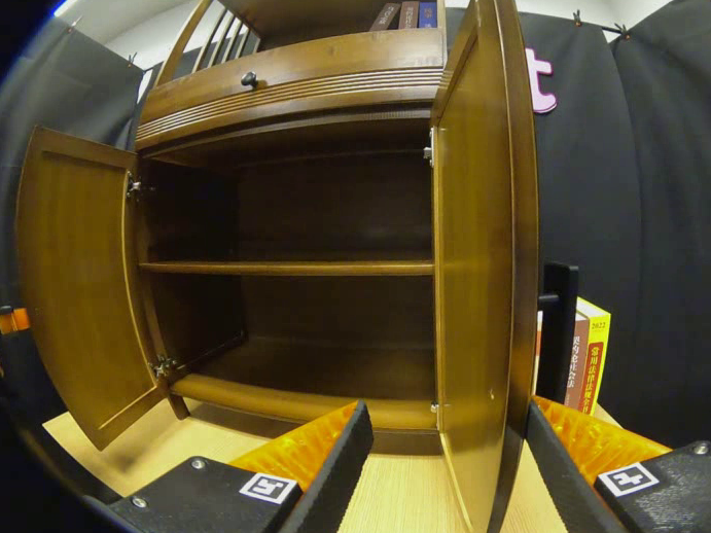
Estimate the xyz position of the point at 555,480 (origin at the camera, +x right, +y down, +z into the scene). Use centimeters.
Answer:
(6.0, 8.6, 7.5)

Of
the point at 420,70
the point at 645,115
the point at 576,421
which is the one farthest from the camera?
the point at 645,115

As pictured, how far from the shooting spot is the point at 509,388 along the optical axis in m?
0.114

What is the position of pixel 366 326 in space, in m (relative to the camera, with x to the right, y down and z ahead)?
(0.024, 0.167, 0.805)

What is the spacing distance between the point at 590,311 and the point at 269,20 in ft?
4.412

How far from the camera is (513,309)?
11.0 cm

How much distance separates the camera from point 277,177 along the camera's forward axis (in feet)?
2.635

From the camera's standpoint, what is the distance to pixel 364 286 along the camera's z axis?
794mm

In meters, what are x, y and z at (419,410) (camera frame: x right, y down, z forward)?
(0.091, 0.269, 0.493)

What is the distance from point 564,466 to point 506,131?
0.451 feet

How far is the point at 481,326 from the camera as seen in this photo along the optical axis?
0.166 meters

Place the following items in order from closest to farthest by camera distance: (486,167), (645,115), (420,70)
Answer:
(486,167), (420,70), (645,115)

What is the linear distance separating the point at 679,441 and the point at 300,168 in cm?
138.4

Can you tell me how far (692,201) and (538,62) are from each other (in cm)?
83.4

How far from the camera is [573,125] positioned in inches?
33.96

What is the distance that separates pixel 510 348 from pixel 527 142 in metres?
0.089

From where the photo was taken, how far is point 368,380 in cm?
62.6

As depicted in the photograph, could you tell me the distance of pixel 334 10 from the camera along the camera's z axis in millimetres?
771

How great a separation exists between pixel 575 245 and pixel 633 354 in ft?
1.589

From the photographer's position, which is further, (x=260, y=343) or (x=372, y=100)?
(x=260, y=343)

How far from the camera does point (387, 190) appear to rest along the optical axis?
2.400ft

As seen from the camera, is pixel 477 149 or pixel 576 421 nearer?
pixel 576 421
